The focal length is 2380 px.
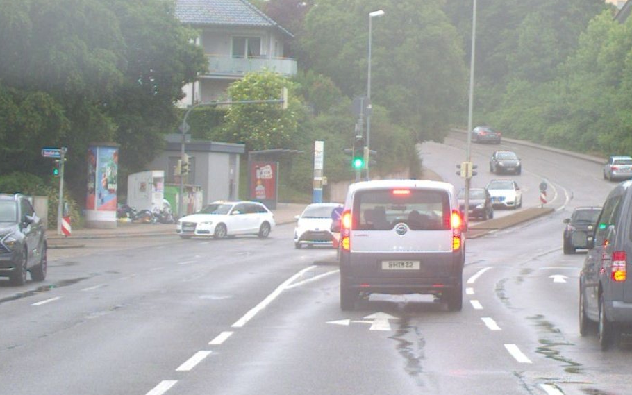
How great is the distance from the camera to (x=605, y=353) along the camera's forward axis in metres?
24.4

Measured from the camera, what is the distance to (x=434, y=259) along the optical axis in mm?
32947

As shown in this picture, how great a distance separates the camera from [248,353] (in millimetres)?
23833

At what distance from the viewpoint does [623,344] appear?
24.4 metres

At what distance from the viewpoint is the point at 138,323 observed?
2930 centimetres

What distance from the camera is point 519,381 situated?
20214mm

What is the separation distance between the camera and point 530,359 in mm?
23116

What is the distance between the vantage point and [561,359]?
23140 mm
